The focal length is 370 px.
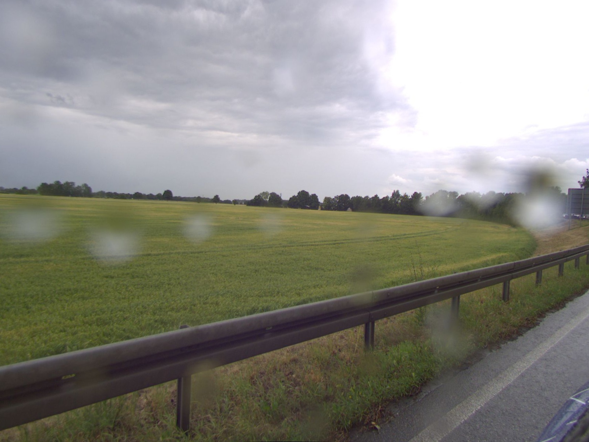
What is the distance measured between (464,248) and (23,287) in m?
30.2

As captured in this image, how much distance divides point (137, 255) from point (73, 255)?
117 inches

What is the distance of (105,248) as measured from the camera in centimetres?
2099

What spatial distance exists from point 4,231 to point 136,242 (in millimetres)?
11838

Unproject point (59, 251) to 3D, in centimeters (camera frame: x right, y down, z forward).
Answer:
(-1215, 154, 1872)

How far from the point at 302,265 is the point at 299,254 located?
3.95m

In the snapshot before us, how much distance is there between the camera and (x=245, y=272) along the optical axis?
15525 mm

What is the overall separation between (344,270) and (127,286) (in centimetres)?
946

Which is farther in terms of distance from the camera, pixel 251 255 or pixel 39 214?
pixel 39 214

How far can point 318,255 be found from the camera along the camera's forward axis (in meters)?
22.3

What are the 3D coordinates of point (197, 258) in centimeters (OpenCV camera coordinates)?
(-501, 187, 1891)

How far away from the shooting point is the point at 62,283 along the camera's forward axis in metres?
12.0

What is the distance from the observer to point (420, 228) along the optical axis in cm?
6219

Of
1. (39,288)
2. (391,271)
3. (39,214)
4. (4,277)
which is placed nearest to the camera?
(39,288)

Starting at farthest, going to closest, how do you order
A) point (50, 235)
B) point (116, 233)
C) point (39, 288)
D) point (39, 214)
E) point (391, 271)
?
point (39, 214)
point (116, 233)
point (50, 235)
point (391, 271)
point (39, 288)

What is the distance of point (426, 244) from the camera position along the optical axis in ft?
113

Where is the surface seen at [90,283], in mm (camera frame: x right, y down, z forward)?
(-6800, 1992, 12062)

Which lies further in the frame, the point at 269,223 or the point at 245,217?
the point at 245,217

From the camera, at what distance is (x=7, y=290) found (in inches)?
417

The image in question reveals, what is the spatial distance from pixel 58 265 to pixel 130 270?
136 inches

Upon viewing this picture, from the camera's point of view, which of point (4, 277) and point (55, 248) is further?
point (55, 248)

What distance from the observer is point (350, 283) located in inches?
551

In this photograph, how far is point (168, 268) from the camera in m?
15.4
